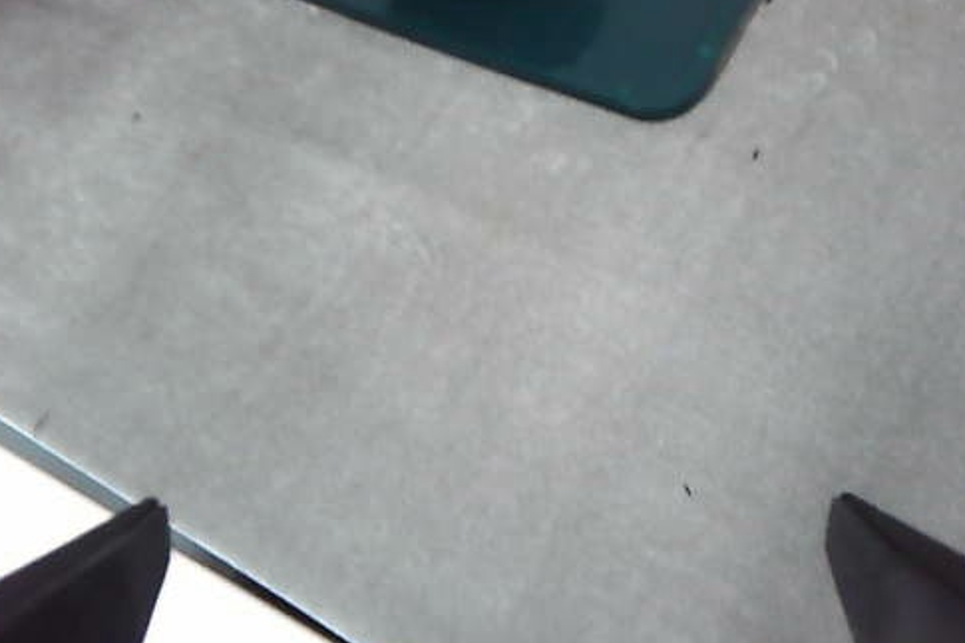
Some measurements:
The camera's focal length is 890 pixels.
Moving straight along its axis, the tool tip reaches the level of the dark tray near (625,12) after 13.7 inches.
Laterally, the dark tray near (625,12) lies away from the gripper tips by 2.4 inches to the right.
